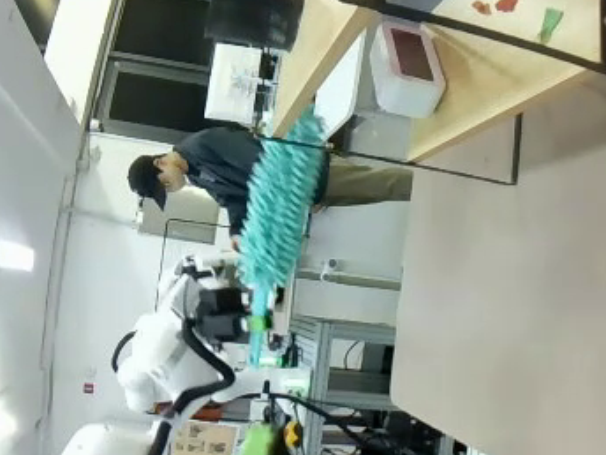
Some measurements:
Question: distance camera the surface at (428, 279)
Answer: Depth: 1.19 m.

Question: Range to the surface at (485, 374)?
Answer: Looks like 0.89 m.

Question: Depth to the surface at (321, 270), please.
Answer: That's 2.60 m.

Question: how far away is the surface at (228, 83) from the camera in this shot
Answer: It's 5.56 m away.

Question: Estimate the depth separation of the surface at (85, 152) relative to the surface at (506, 7).
Answer: Approximately 5.20 m.

Question: Depth of the surface at (136, 251) from the viewer?
Answer: That's 5.66 m.

Question: What's the as-the-crow-flies distance from the surface at (228, 83) to the surface at (136, 251)?
Answer: 1.70 m

